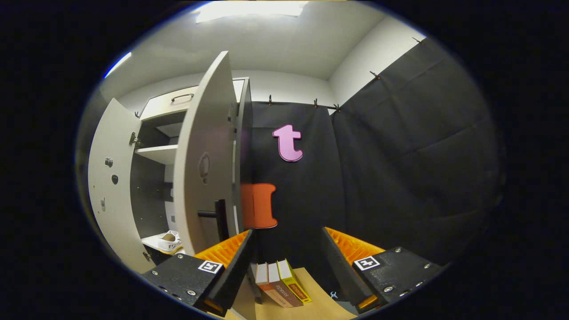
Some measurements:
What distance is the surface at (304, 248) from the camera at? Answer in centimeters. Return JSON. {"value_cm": 75.0}
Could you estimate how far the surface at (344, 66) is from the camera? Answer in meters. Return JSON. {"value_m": 1.436}
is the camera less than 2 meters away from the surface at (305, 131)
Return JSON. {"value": true}
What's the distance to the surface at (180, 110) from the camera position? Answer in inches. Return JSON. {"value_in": 16.8}
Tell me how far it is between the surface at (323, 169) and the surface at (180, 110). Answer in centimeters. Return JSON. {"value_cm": 90.0}
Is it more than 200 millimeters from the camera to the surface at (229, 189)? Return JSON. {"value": true}
